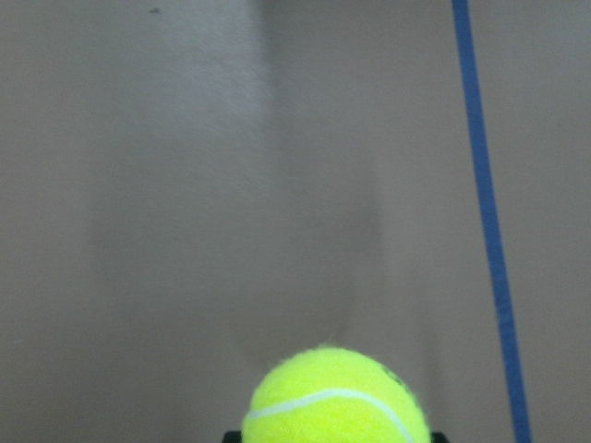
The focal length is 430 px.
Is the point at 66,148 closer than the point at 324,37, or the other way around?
the point at 66,148

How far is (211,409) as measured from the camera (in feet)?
0.701

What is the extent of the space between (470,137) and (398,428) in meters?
0.175

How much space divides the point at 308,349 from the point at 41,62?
203 millimetres

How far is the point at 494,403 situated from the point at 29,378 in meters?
0.236

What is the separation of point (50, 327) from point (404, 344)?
7.04 inches

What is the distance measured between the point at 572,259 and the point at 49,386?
286 millimetres

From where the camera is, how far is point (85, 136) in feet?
0.719

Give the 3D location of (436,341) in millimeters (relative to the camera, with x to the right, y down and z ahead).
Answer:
(75, 65, 228)

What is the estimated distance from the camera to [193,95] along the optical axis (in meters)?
0.228

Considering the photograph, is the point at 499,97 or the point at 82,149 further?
the point at 499,97

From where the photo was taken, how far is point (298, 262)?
226mm

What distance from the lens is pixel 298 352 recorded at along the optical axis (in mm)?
221

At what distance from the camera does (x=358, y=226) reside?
0.760 ft

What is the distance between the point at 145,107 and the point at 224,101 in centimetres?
4.1

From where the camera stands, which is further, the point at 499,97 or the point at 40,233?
the point at 499,97

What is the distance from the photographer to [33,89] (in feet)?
0.716

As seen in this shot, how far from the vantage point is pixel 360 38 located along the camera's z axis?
0.243 m

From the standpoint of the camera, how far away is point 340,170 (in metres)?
0.234

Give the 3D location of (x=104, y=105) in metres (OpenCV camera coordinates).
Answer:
(-0.100, -0.060, 0.222)

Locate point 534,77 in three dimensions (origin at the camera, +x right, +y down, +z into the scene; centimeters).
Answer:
(14.2, -8.5, 25.4)
